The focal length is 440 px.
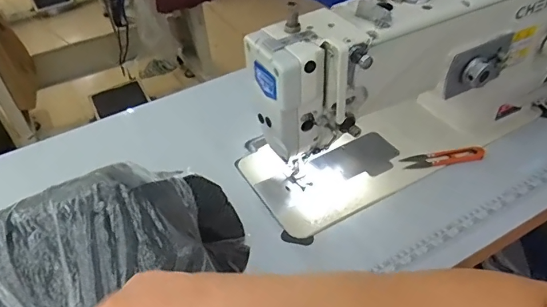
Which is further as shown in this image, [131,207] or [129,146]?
[129,146]

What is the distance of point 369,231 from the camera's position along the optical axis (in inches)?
21.64

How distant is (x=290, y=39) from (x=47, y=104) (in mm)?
2199

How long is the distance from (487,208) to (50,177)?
63.8 centimetres

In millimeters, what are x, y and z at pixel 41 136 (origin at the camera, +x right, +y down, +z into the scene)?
(-1047, -78, 1959)

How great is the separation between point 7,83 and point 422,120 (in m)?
1.510

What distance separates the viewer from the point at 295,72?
1.433ft

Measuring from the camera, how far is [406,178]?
62.4 cm

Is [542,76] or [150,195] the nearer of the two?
[150,195]

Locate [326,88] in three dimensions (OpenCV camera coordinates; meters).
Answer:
(0.058, -0.072, 0.486)

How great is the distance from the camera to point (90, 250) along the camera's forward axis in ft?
1.129

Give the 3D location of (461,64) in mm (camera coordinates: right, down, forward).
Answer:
(234, -111, 554)

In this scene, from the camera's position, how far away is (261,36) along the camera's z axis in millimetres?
473

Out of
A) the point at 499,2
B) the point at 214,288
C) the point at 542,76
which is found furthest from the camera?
the point at 542,76

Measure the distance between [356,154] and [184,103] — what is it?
0.313m

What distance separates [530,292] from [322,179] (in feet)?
1.085

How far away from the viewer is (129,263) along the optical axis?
1.120ft

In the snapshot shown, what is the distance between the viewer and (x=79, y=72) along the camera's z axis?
186.7 cm

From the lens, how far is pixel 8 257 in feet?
1.119

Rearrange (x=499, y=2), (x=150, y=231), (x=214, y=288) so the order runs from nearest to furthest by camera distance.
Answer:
(x=214, y=288) < (x=150, y=231) < (x=499, y=2)

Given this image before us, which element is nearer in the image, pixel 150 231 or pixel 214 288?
pixel 214 288

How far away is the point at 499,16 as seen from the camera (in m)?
0.555

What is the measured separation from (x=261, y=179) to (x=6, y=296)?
369 mm
